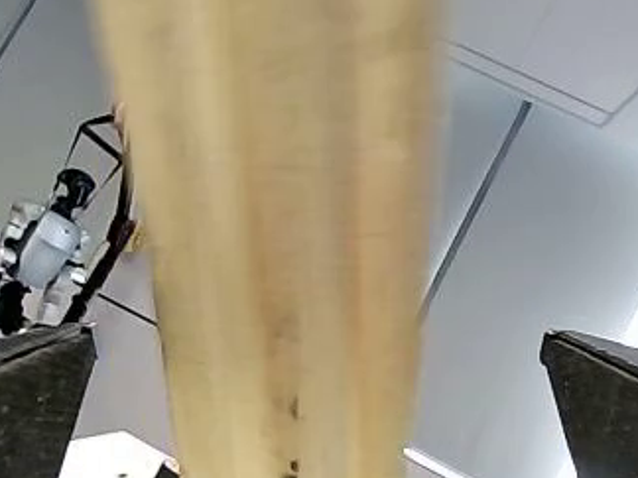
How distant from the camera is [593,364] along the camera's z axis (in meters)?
0.08

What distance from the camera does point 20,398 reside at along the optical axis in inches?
3.02

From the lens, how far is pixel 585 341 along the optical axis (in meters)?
0.09

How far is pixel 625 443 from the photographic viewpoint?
72 mm

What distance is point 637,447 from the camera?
7.0cm

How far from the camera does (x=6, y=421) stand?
0.240 ft
